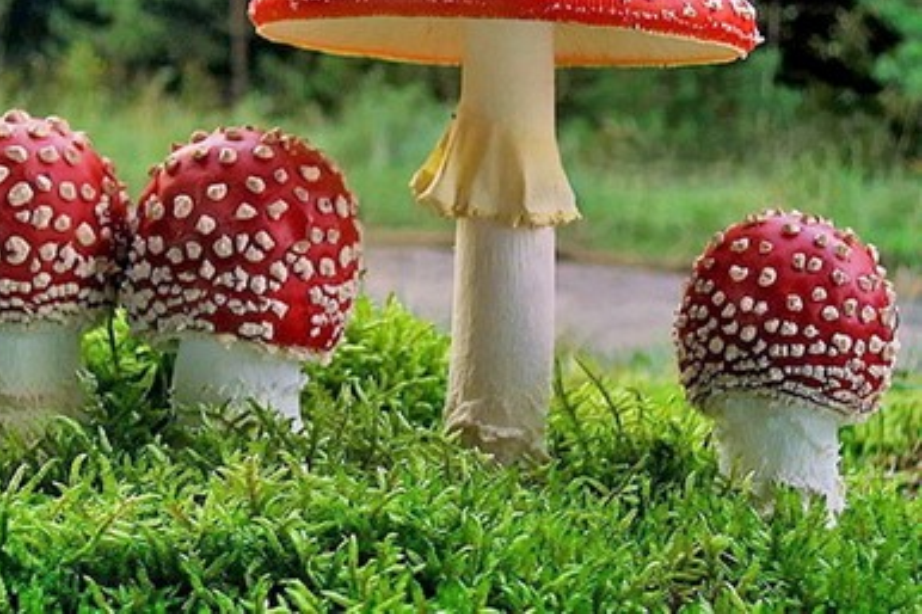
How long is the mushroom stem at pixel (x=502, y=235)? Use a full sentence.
Based on the photo, the length of the mushroom stem at pixel (x=502, y=235) is estimated at 10.8 cm.
